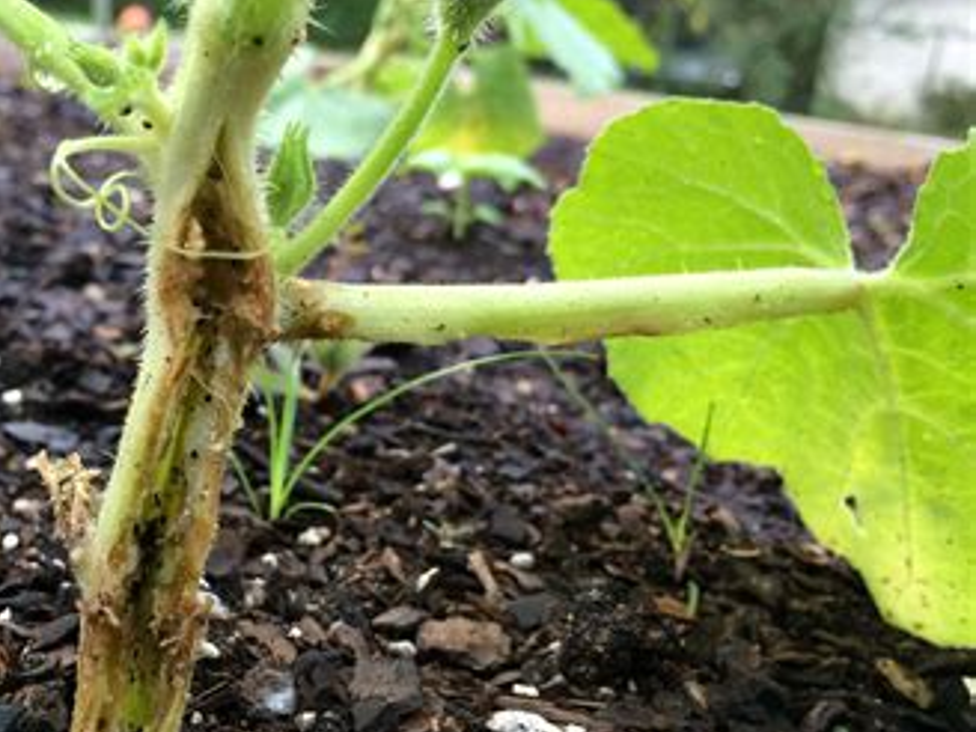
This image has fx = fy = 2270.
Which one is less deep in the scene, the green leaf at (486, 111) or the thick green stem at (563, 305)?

The thick green stem.

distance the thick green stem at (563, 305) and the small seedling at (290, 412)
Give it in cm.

10.0 centimeters.

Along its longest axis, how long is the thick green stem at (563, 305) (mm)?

87 millimeters.

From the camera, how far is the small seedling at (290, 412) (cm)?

42.0 centimeters.

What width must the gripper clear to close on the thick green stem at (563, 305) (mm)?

9 millimeters.

